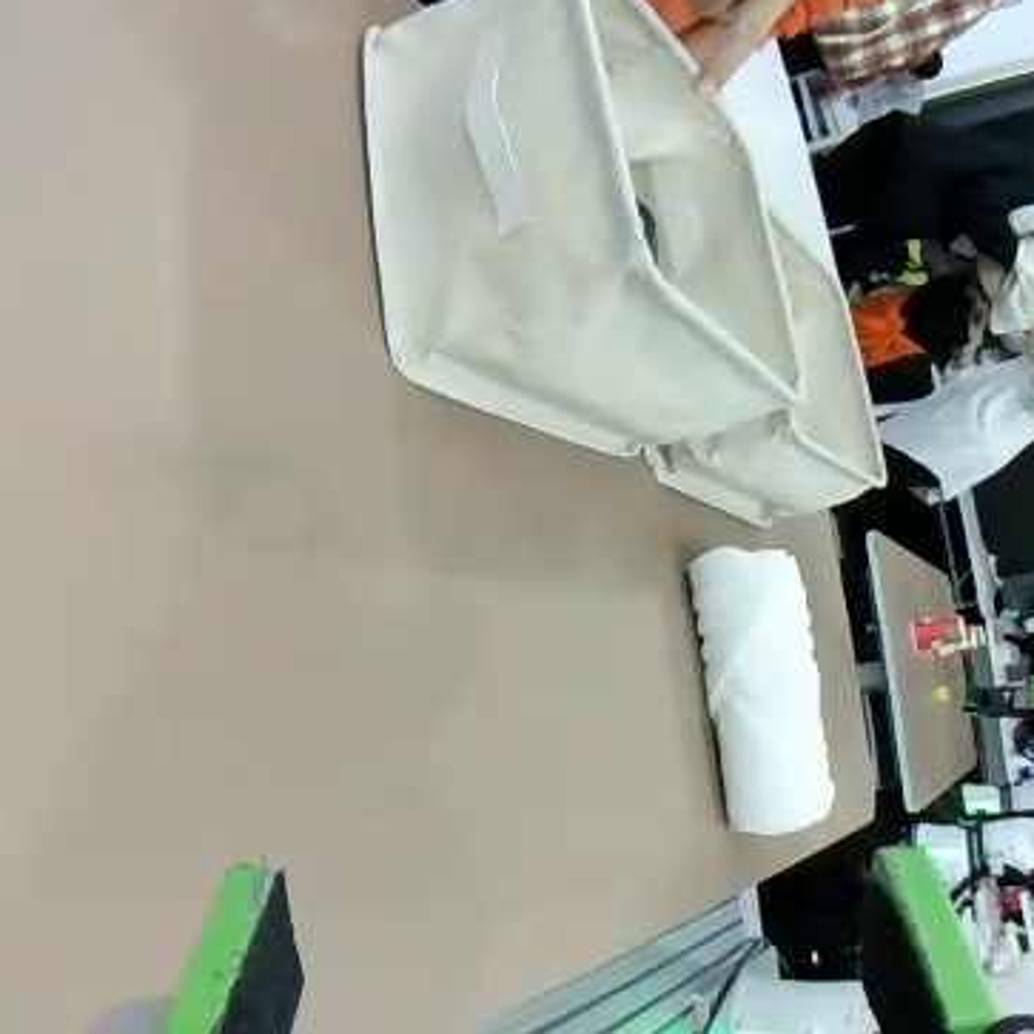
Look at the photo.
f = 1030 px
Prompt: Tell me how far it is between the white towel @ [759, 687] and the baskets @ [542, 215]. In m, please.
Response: 0.399 m

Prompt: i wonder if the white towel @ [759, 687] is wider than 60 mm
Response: yes

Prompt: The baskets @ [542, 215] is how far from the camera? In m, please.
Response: 0.453 m

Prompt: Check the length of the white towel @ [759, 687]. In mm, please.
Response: 209 mm

